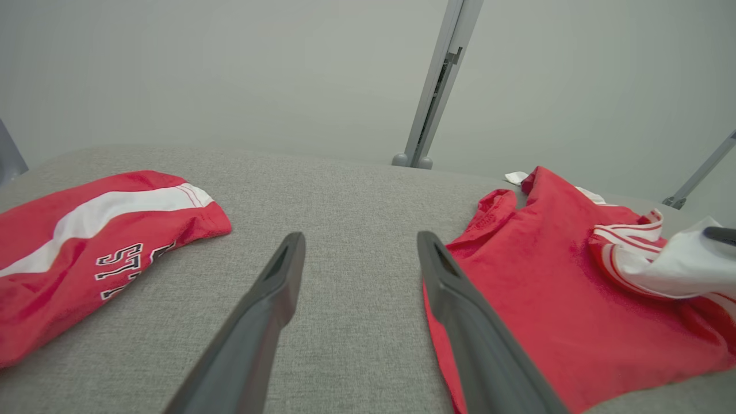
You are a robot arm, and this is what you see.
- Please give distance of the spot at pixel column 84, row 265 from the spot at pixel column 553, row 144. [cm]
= 95.9
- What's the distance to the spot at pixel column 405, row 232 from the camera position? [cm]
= 27.7
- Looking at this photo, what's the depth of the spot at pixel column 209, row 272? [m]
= 0.202
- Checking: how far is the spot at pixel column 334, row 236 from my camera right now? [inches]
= 10.0
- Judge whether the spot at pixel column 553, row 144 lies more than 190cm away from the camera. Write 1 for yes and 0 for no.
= 0
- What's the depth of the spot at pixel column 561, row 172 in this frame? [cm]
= 84.6
